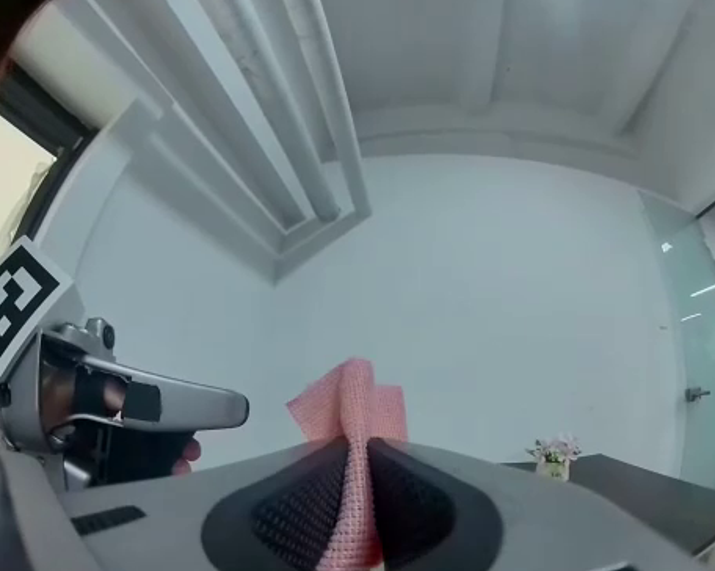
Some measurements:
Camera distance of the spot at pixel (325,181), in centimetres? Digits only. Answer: 125.0
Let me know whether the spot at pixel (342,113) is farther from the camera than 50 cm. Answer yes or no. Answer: yes
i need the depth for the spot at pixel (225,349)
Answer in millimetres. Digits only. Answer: 953
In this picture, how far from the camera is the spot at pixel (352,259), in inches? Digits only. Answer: 54.3
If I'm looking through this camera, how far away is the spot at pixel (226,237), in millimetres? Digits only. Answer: 1055
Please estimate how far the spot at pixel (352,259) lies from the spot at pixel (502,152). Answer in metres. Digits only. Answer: 1.626
